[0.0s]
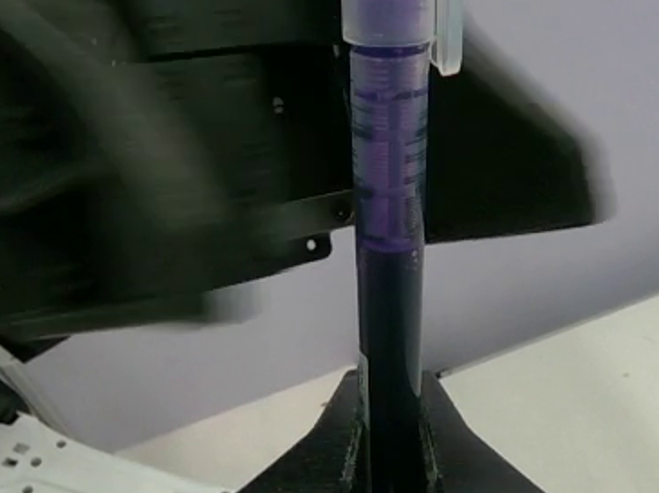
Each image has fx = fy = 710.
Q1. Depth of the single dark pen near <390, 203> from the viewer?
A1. 95 mm

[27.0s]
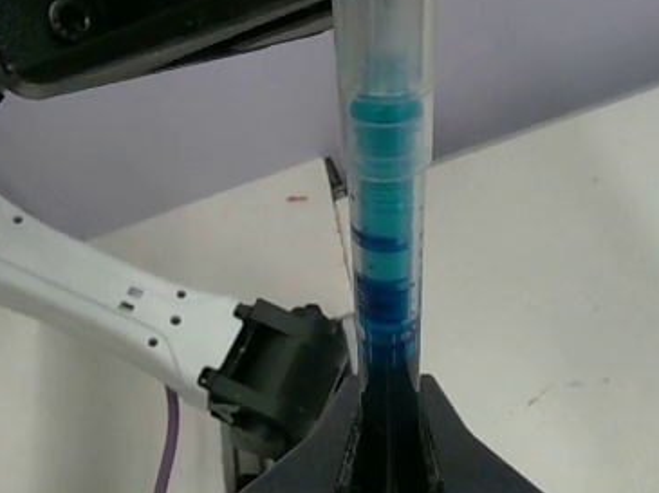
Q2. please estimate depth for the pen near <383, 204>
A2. 96 mm

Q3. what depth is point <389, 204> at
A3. 96 mm

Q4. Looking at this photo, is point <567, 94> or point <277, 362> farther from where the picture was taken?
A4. point <567, 94>

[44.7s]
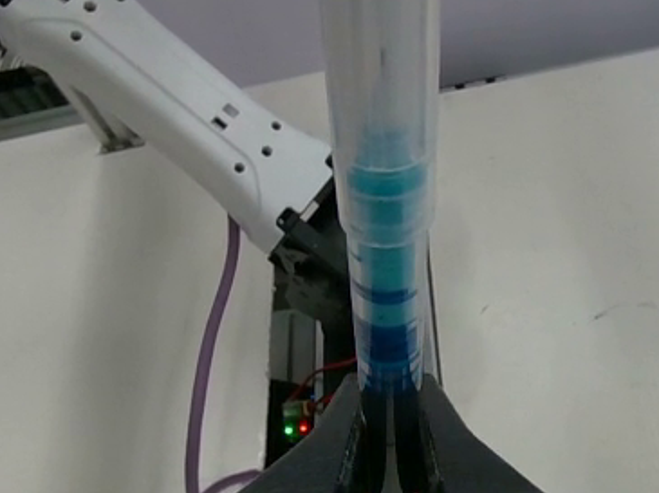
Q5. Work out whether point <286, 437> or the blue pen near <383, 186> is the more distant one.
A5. point <286, 437>

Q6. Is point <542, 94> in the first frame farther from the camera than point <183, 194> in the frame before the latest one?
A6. no

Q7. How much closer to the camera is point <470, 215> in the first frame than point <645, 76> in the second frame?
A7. 563 mm

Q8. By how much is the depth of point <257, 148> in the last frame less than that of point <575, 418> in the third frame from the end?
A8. 183 mm

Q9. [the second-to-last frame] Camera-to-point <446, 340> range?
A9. 558 mm

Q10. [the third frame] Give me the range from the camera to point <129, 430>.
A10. 531 mm

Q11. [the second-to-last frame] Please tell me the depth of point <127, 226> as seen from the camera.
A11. 753 mm

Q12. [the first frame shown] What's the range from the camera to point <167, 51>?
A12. 149 mm

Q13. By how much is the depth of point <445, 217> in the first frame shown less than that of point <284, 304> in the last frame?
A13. 431 mm

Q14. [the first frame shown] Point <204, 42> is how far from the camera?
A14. 151 mm

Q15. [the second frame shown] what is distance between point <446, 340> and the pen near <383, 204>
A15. 477 mm

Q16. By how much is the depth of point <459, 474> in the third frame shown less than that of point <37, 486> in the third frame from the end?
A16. 335 mm

